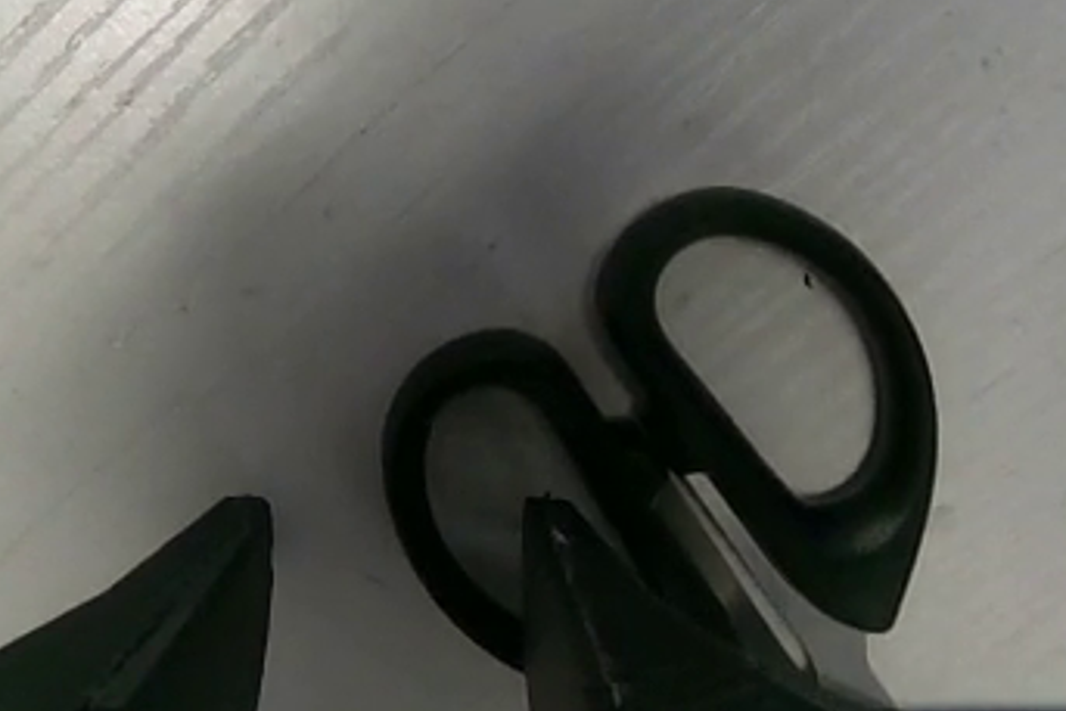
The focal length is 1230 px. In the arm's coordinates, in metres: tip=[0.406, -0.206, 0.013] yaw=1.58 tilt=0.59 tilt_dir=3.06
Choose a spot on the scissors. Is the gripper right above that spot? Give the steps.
Scissors: pixel (843, 544)
Where the gripper would land: (392, 521)
Error right in the image ~ 0.056 m
Error up in the image ~ -0.003 m
Image right, in the arm's axes = (cos(yaw), sin(yaw)) = (cos(1.58), sin(1.58)) = (-0.009, 1.000)
Image up, in the arm's axes = (-sin(yaw), cos(yaw)) = (-1.000, -0.009)
Move = error right * image right + error up * image up = 0.056 * (-0.009, 1.000) + (-0.003) * (-1.000, -0.009) = (0.002, 0.056) m
Target = tip + move = (0.406, -0.206) + (0.002, 0.056) = (0.408, -0.150) m
Distance to move = sqrt(0.002**2 + 0.056**2) = 0.056 m
Lined up (within 0.02 m)? 0.056 >= 0.02, so no
